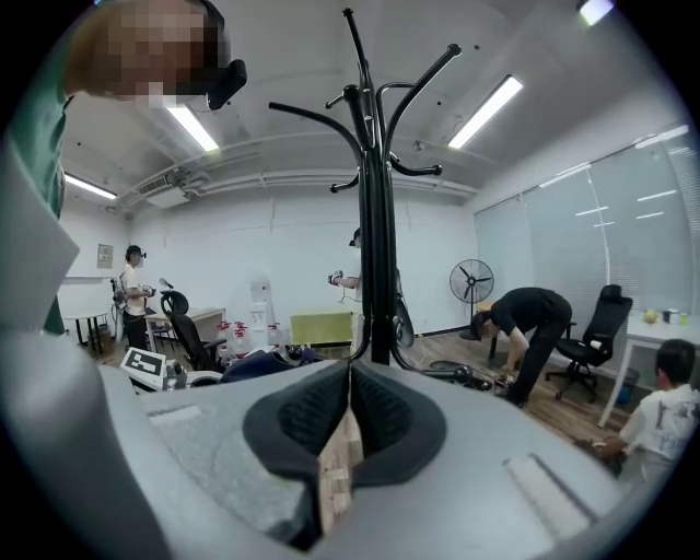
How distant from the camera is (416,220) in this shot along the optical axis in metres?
2.924

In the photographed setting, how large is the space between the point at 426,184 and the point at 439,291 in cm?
197.6

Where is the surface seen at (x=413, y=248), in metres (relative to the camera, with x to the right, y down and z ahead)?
(1.140, -0.544, 2.906)

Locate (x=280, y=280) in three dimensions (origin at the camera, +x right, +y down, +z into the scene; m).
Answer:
(-1.205, 0.036, 2.666)

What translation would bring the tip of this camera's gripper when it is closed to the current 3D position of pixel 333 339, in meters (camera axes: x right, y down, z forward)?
(-0.228, 0.711, 1.877)

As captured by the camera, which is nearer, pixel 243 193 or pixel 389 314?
pixel 389 314

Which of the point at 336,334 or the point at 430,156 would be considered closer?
the point at 336,334

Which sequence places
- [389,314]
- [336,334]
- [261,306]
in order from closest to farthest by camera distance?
1. [389,314]
2. [336,334]
3. [261,306]

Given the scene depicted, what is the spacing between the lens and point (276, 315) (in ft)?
8.683

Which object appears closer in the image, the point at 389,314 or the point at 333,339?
the point at 389,314

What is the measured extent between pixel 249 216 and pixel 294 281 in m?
1.482

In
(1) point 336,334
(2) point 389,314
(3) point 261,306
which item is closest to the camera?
(2) point 389,314

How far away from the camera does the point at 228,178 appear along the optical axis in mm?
2200

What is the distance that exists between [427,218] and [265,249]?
9.984 feet

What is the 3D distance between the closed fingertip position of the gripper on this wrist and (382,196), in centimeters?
22.2

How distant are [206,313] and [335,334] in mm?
2276

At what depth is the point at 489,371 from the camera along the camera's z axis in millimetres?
1474

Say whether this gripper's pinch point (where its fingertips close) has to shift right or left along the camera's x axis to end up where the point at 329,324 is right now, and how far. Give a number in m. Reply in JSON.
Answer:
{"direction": "left", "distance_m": 0.262}

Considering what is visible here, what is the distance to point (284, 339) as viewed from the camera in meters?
2.646

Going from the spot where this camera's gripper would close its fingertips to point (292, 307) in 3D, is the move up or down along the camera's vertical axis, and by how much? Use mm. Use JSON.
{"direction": "down", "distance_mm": 446}

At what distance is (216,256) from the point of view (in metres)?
2.533

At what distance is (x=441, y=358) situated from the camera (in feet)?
6.703

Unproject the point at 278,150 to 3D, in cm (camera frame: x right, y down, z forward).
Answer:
(-123.3, -215.0, 223.2)

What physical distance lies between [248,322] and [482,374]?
11.475 feet

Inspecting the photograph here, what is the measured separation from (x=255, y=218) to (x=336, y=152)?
6.017 feet

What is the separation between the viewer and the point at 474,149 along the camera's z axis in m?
1.985

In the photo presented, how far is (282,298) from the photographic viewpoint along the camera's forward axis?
8.740ft
